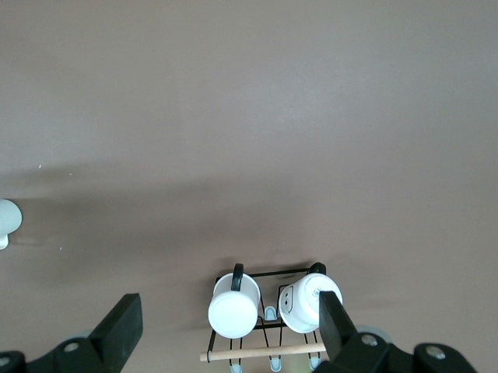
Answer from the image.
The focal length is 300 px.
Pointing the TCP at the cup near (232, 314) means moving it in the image down.
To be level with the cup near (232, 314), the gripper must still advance 350 mm.
